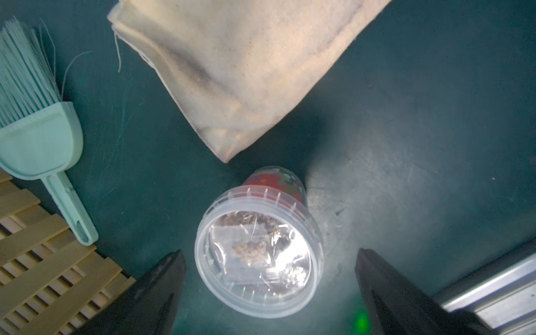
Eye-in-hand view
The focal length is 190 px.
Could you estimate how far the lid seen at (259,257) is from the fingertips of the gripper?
0.009 metres
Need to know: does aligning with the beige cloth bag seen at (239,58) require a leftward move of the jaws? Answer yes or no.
yes
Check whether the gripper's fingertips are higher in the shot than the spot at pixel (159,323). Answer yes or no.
yes
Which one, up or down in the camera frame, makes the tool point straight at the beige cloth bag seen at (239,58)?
up
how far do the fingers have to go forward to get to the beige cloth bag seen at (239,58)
0.078 metres
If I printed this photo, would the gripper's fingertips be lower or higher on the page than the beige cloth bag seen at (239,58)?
lower
